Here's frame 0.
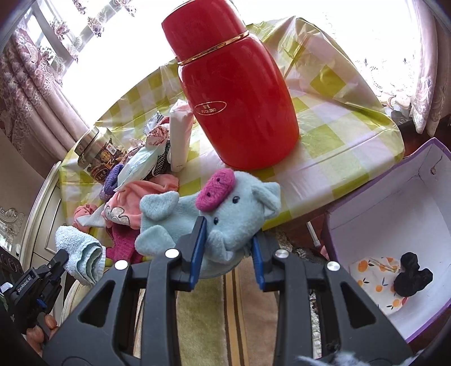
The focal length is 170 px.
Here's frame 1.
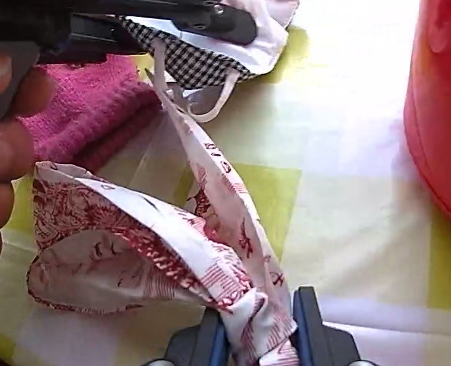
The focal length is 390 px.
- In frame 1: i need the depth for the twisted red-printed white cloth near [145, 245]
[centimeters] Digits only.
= 10.5
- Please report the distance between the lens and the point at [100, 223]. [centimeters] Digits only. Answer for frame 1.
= 11.6
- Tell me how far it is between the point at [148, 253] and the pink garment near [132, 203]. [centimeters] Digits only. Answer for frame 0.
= 16.2
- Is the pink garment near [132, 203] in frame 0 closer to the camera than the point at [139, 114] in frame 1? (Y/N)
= N
